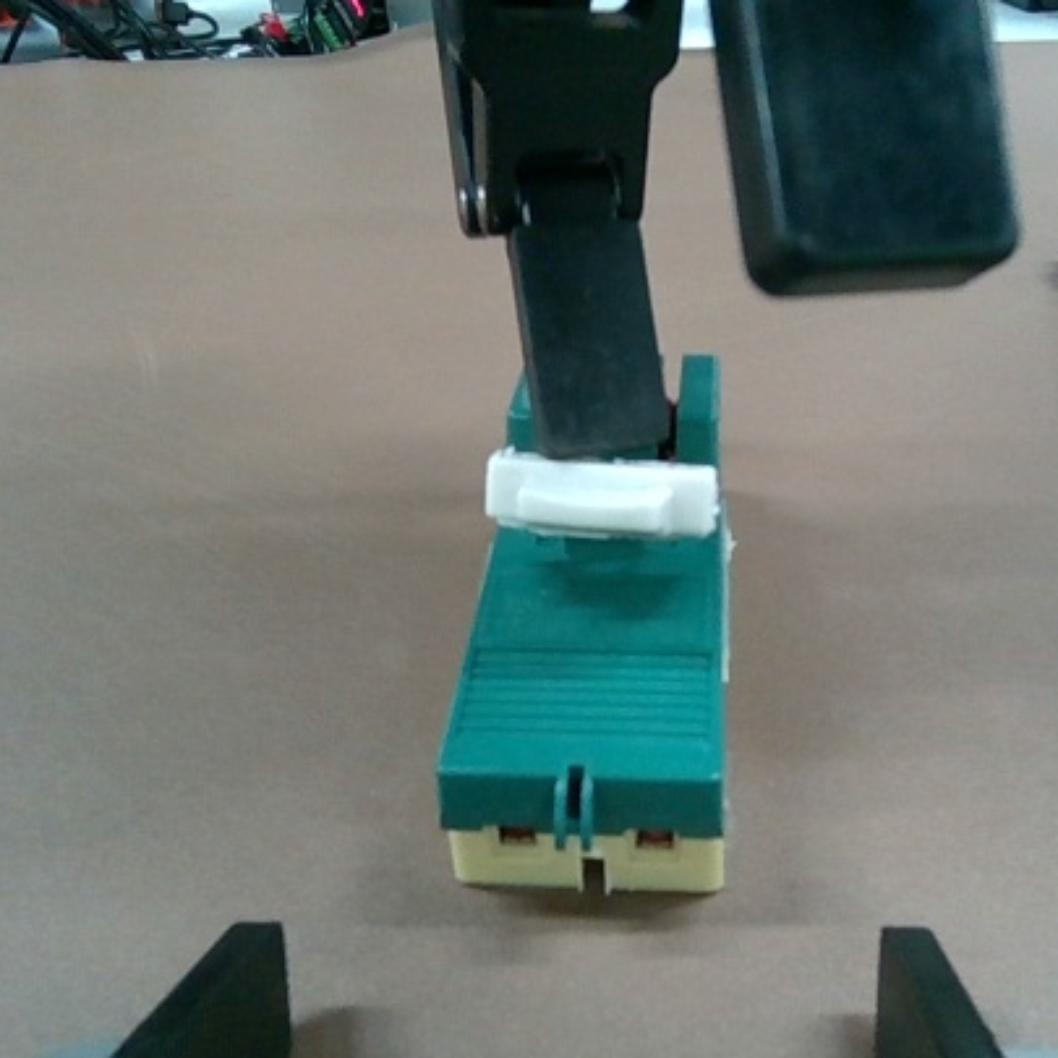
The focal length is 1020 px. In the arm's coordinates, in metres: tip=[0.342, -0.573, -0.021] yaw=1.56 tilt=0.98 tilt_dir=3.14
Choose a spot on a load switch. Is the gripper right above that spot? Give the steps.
Load switch: pixel (586, 711)
Spot straight below the gripper: (582, 989)
Gap right in the picture ≈ 0.002 m
Gap up in the picture ≈ 0.024 m
Picture right, in the arm's axes = (cos(yaw), sin(yaw)) = (cos(1.56), sin(1.56)) = (0.011, 1.000)
Picture up, in the arm's axes = (-sin(yaw), cos(yaw)) = (-1.000, 0.011)
Move = gap right · picture right + gap up · picture up = 0.002 · (0.011, 1.000) + 0.024 · (-1.000, 0.011) = (-0.024, 0.002) m
New position = tip + move = (0.342, -0.573) + (-0.024, 0.002) = (0.318, -0.571) m
Distance to move = √((-0.024)² + 0.002²) = 0.024 m
Lined up (within 0.02 m)? 0.024 ≥ 0.02, so no
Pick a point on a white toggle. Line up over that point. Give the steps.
White toggle: pixel (596, 495)
Spot straight below the gripper: (582, 989)
Gap right in the picture ≈ 0.003 m
Gap up in the picture ≈ 0.053 m
Picture right, in the arm's axes = (cos(yaw), sin(yaw)) = (cos(1.56), sin(1.56)) = (0.011, 1.000)
Picture up, in the arm's axes = (-sin(yaw), cos(yaw)) = (-1.000, 0.011)
Move = gap right · picture right + gap up · picture up = 0.003 · (0.011, 1.000) + 0.053 · (-1.000, 0.011) = (-0.053, 0.004) m
New position = tip + move = (0.342, -0.573) + (-0.053, 0.004) = (0.289, -0.569) m
Distance to move = √((-0.053)² + 0.004²) = 0.053 m
Lined up before the move (within 0.02 m)? 0.053 ≥ 0.02, so no
